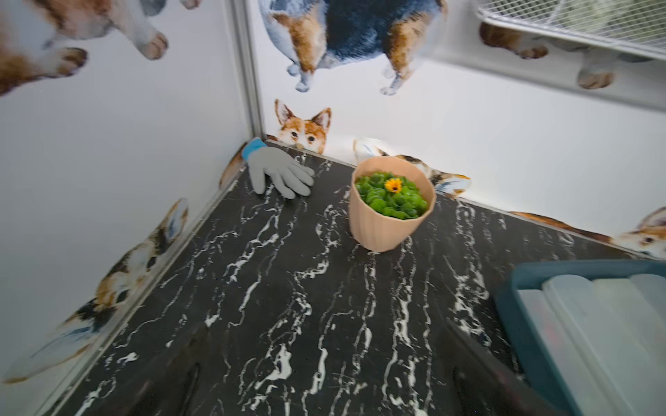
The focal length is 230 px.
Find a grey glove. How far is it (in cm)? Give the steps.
Position in the image: (269, 161)
Edges: (246, 160), (310, 192)
Span in the image = sqrt((310 - 246)**2 + (192 - 160)**2) = 72 px
Actual span ~ 16.5 cm
Distance = focal length * actual span / span in the image = 230 * 16.5 / 72 = 52.7 cm
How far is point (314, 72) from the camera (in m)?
0.486
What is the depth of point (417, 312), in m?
0.381
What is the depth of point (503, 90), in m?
0.406
